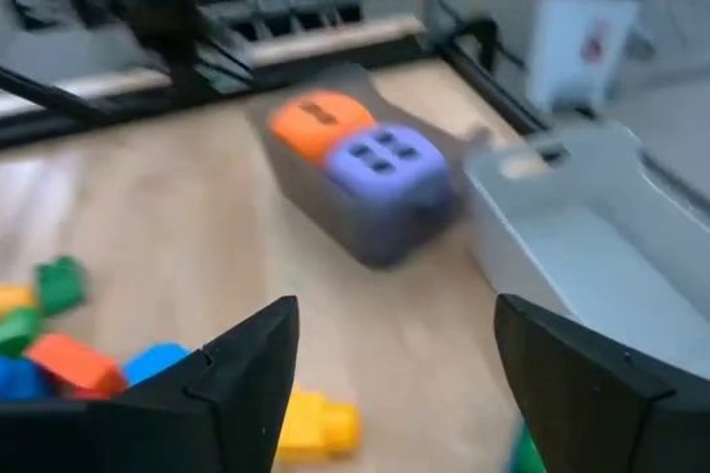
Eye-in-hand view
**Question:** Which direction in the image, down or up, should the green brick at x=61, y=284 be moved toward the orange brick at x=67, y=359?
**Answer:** down

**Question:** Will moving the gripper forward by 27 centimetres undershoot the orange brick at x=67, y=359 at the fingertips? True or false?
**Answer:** false

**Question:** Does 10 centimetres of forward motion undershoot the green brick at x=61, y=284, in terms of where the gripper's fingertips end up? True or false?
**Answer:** true

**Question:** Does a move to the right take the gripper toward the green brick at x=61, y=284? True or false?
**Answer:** false

